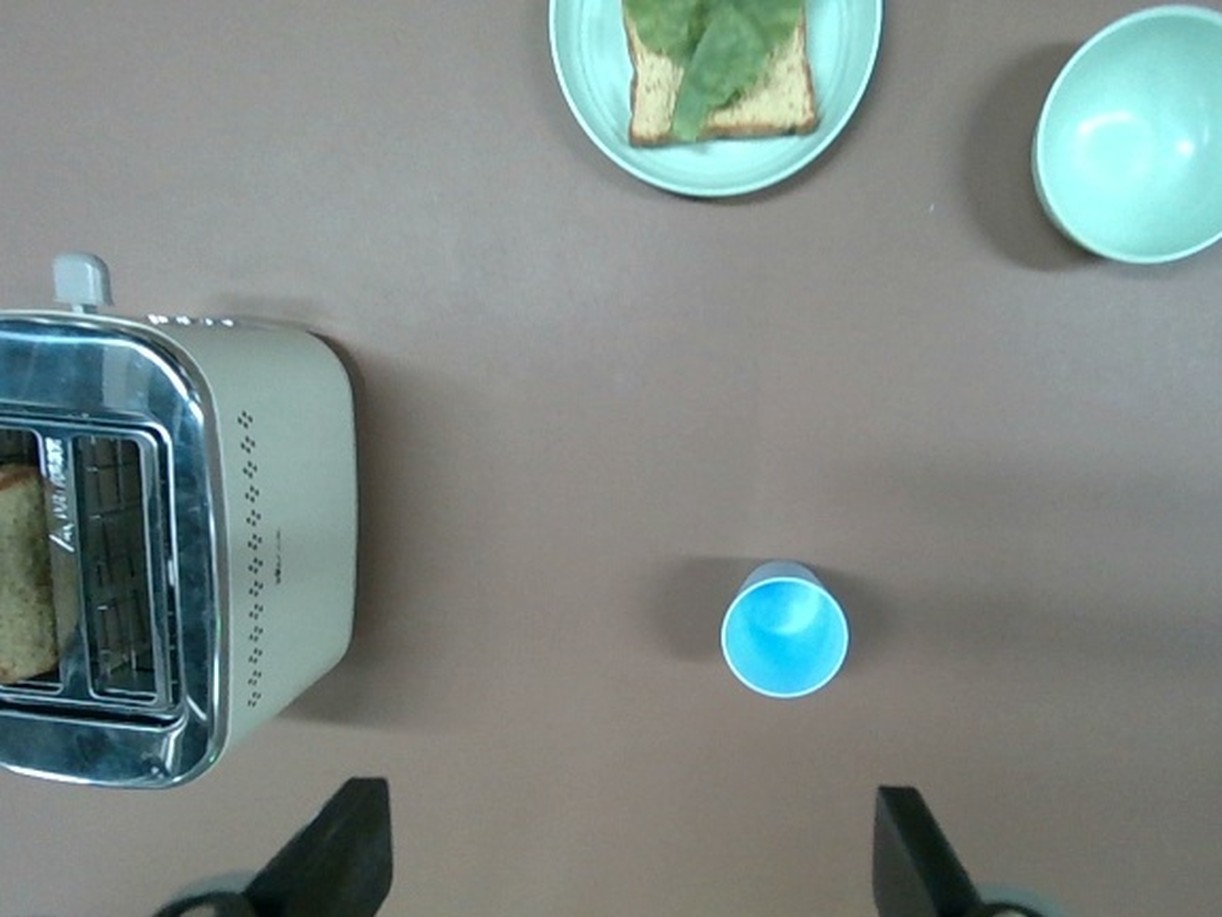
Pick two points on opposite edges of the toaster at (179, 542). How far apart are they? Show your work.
Physical span ≈ 25.0 cm
Edge pixels: (179, 317), (179, 782)
Span in pixels = 782 − 317 = 465 px
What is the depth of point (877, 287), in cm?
53.7
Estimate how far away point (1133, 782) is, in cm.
59.9
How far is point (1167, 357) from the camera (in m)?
0.536
